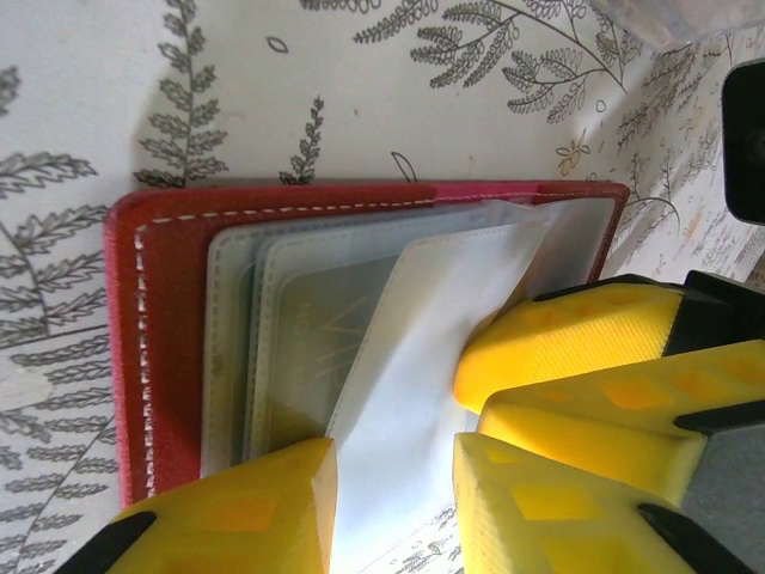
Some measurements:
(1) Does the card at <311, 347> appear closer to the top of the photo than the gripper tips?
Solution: yes
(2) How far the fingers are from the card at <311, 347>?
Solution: 0.031 m
